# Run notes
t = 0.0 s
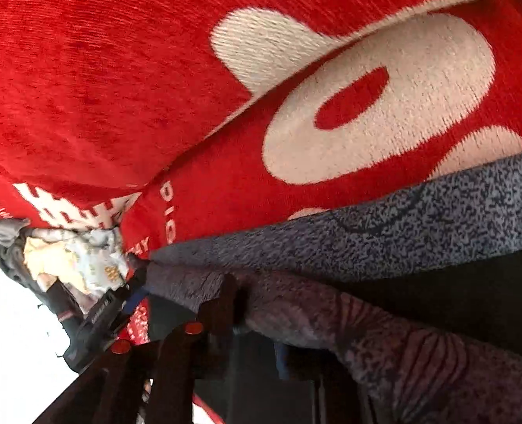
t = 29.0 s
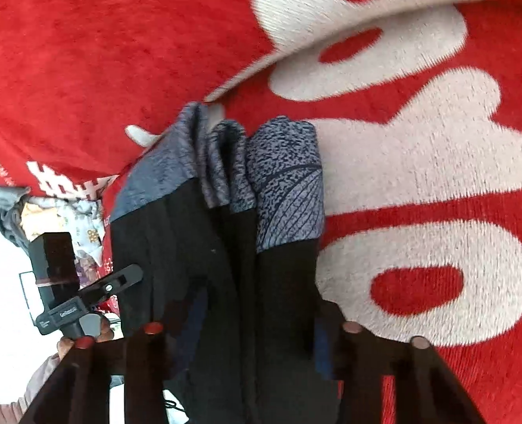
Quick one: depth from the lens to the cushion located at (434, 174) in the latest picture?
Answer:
84 mm.
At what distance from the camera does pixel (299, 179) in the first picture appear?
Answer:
Its depth is about 126 mm.
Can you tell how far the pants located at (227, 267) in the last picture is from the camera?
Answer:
I'd say 120 mm.
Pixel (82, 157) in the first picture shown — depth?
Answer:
151 mm, roughly.
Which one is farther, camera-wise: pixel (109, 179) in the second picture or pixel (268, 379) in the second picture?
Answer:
Pixel (109, 179) in the second picture is further away.
